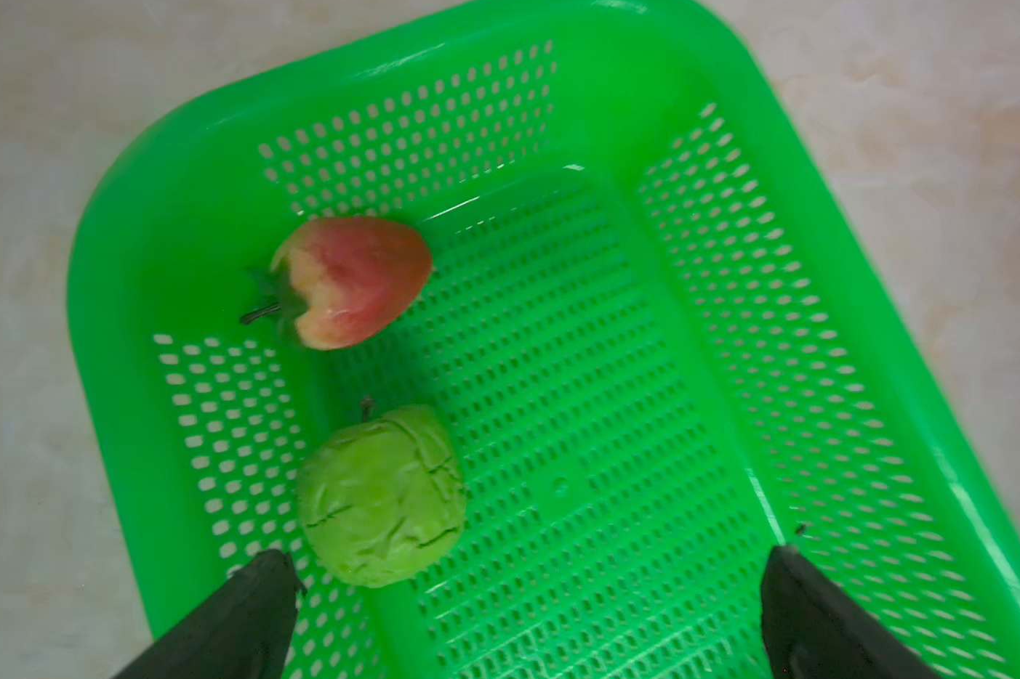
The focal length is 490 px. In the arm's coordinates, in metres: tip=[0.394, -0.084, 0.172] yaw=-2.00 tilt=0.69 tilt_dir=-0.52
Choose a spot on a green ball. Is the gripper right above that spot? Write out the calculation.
Green ball: at (381, 491)
Spot straight below the gripper: (491, 483)
Offset right in the picture: about -0.044 m
Offset up in the picture: about 0.005 m
Picture right, in the arm's axes = (cos(yaw), sin(yaw)) = (cos(-2.00), sin(-2.00)) = (-0.416, -0.909)
Picture up, in the arm's axes = (-sin(yaw), cos(yaw)) = (0.909, -0.416)
Move = offset right * picture right + offset up * picture up = -0.044 * (-0.416, -0.909) + 0.005 * (0.909, -0.416) = (0.023, 0.038) m
Goal = tip + move = (0.394, -0.084) + (0.023, 0.038) = (0.417, -0.046) m
Length of the move = sqrt(0.023^2 + 0.038^2) = 0.044 m
Lined up (within 0.02 m)? 0.044 >= 0.02, so no
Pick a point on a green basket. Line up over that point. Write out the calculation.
Green basket: at (657, 351)
Spot straight below the gripper: (491, 483)
Offset right in the picture: about 0.091 m
Offset up in the picture: about 0.065 m
Picture right, in the arm's axes = (cos(yaw), sin(yaw)) = (cos(-2.00), sin(-2.00)) = (-0.416, -0.909)
Picture up, in the arm's axes = (-sin(yaw), cos(yaw)) = (0.909, -0.416)
Move = offset right * picture right + offset up * picture up = 0.091 * (-0.416, -0.909) + 0.065 * (0.909, -0.416) = (0.021, -0.110) m
Goal = tip + move = (0.394, -0.084) + (0.021, -0.110) = (0.415, -0.194) m
Length of the move = sqrt(0.021^2 + (-0.110)^2) = 0.112 m
Already lined up (within 0.02 m)? 0.112 >= 0.02, so no
